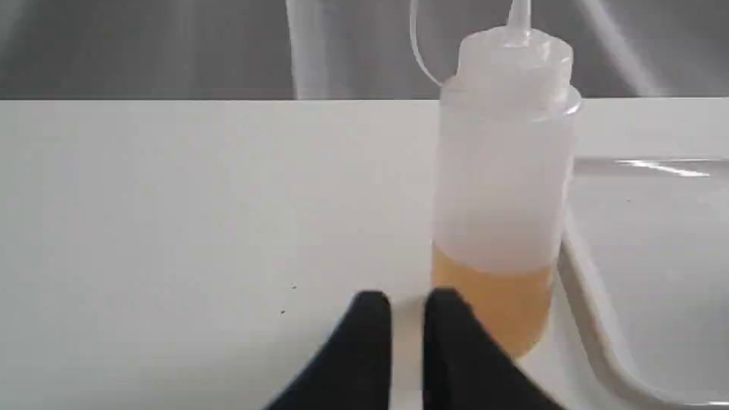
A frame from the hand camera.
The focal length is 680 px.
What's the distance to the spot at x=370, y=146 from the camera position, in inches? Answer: 23.0 in from the camera.
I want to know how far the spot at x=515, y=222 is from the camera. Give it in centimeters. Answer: 31.0 cm from the camera.
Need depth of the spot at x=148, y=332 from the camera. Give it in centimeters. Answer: Close to 39.7 cm.
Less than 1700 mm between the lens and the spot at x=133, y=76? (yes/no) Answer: Yes
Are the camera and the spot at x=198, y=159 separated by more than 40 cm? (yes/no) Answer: Yes
